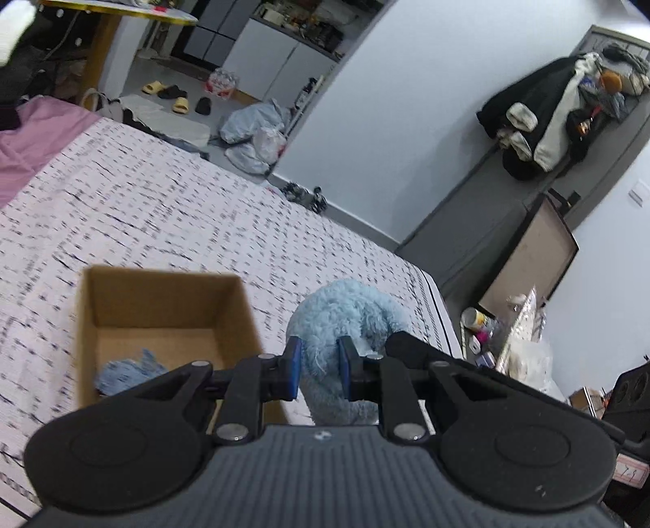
1. Tell which is farther away: the bed at (170, 219) or the open cardboard box at (163, 313).
The bed.
2. What's the distance from my viewpoint to the spot at (302, 182), in cm?
Roughly 160.8 cm.
3. For the log: distance between the bed at (170, 219) and the open cardboard box at (163, 313), in cm?
Roughly 20.4 cm.
4. how far the spot at (250, 167) from the spot at (316, 151)
Measure in cm.
Roughly 35.5 cm.
5. What's the depth of the spot at (316, 151) in this frame, in cm?
Roughly 148.5 cm.
6. Depth to the spot at (373, 30), please. Measure in cm.
Roughly 104.1 cm.
7. What's the camera-distance offset of the spot at (219, 130) beyond the spot at (239, 346), in cm?
Roughly 129.5 cm.
